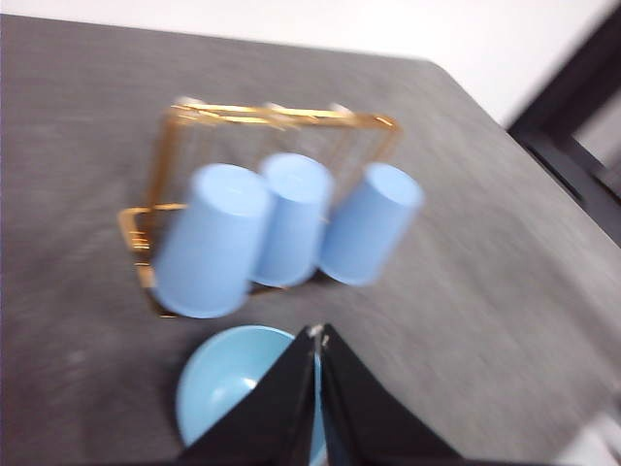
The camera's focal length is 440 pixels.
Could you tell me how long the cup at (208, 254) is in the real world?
0.129 meters or so.
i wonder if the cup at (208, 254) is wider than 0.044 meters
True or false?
true
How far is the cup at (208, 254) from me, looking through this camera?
0.325 meters from the camera.
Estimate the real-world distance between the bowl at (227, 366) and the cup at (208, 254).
Approximately 0.103 meters.
